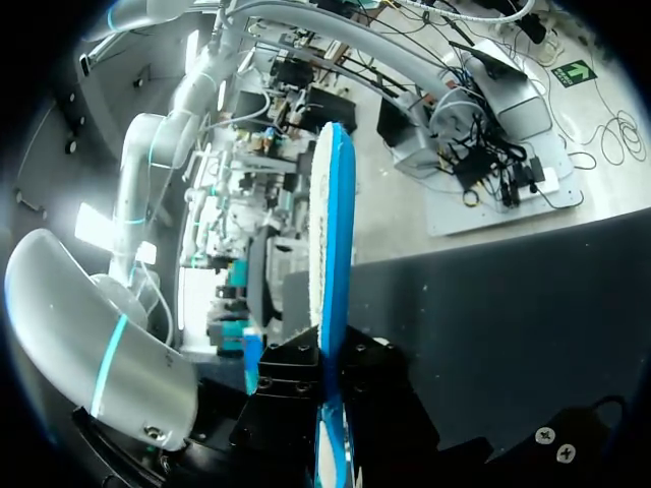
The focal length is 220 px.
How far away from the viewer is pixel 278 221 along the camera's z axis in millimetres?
3964

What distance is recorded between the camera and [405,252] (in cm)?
125.1

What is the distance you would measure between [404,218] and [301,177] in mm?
1539

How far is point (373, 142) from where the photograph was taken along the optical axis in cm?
166.8

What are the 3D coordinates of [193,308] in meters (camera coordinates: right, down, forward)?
(-3.893, 1.555, 4.849)

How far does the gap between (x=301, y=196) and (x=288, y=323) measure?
1.95 m

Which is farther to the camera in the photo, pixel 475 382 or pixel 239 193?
pixel 239 193

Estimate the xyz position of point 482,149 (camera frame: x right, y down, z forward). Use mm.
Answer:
(639, -444, 693)

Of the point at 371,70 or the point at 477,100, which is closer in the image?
the point at 477,100

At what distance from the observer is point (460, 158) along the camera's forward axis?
2.621 feet

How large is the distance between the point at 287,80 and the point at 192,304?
5774 millimetres

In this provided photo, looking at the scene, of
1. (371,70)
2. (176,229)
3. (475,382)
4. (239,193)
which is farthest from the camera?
(176,229)

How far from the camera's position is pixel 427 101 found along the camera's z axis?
88.4cm

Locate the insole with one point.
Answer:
[330, 234]

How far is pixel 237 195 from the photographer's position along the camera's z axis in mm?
3528

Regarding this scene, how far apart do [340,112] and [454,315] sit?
223.0cm

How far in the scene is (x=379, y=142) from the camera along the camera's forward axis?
1586mm

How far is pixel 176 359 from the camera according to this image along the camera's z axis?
0.11 metres
